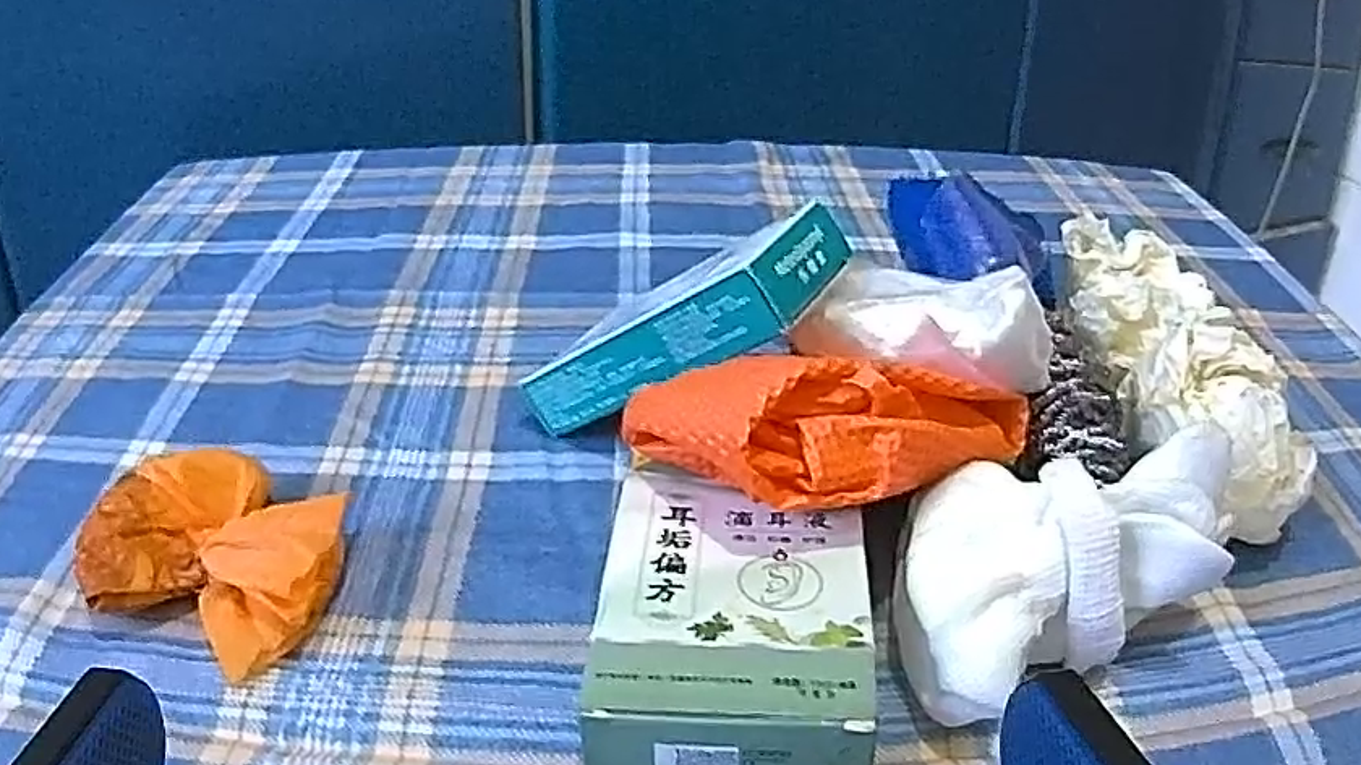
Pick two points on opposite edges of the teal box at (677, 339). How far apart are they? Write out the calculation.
Physical span ≈ 10.4 cm
Opposite edges: (534, 419), (852, 244)
Apparent span = √((852 - 534)² + (419 - 244)²) = 363 px
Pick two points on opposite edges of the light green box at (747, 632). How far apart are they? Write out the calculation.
Physical span ≈ 5.6 cm
Opposite edges: (594, 624), (875, 640)
Apparent span = √((875 - 594)² + (640 - 624)²) = 281 px
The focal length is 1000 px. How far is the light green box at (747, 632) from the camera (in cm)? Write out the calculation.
Depth = focal length · physical span / apparent span = 1000 · 5.6 / 281 = 19.9 cm
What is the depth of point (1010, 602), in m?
0.189
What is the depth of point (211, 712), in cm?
20.6
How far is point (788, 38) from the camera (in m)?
0.728
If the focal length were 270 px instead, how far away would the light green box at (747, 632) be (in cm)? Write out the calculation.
Depth = focal length · physical span / apparent span = 270 · 5.6 / 281 = 5.4 cm
